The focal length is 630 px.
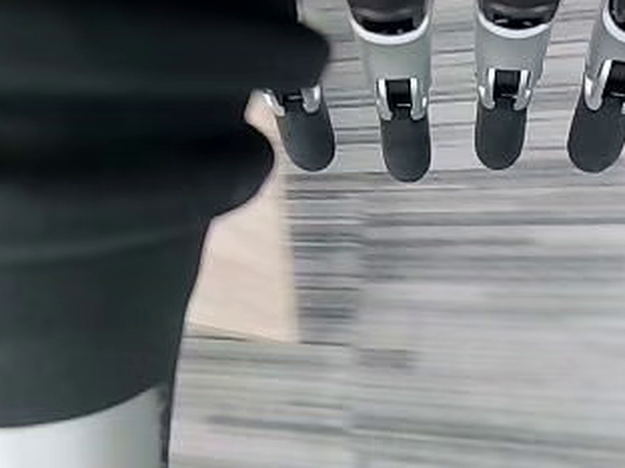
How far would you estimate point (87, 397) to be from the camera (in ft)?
0.282

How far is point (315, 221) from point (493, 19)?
58.1 centimetres

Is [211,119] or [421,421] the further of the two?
[421,421]

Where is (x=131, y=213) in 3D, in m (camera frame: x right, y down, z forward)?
(-0.019, -0.002, 0.070)

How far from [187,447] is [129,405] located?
66.4 centimetres

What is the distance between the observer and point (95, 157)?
6.5 cm

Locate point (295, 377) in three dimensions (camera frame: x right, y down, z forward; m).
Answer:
(-0.019, 0.156, 0.679)

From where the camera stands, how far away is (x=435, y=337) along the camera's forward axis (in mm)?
632

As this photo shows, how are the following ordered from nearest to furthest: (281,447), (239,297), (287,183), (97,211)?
(97,211) → (239,297) → (281,447) → (287,183)

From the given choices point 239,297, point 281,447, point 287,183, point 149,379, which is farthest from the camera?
point 287,183

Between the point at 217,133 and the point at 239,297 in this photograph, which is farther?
the point at 239,297

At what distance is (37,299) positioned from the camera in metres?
0.073

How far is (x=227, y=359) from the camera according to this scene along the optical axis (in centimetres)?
71.5

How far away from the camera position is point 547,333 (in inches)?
23.32

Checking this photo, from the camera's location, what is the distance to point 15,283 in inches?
2.79

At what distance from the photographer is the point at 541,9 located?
0.427 ft

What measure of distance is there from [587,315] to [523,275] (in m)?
0.073

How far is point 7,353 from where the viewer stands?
3.04 inches

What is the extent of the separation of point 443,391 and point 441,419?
2.8cm

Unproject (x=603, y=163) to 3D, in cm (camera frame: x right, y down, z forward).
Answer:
(8.5, -2.1, 18.1)

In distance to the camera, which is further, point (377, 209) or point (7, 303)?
point (377, 209)

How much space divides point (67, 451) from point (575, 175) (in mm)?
614

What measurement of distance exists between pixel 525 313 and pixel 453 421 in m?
0.130
